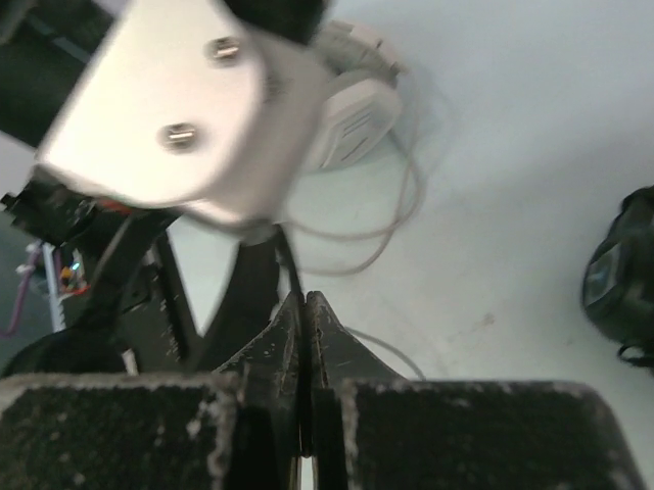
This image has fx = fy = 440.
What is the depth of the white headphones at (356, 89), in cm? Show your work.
Actual span ≈ 14.2 cm
Edges: (351, 163), (361, 26)
Apparent span = √((361 − 351)² + (163 − 26)²) = 137 px
Distance from the camera = focal length × actual span ÷ apparent span = 440 × 14.2 ÷ 137 = 45.6 cm
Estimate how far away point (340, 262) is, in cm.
46.3
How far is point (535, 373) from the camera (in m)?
0.39
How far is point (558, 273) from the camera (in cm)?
41.7
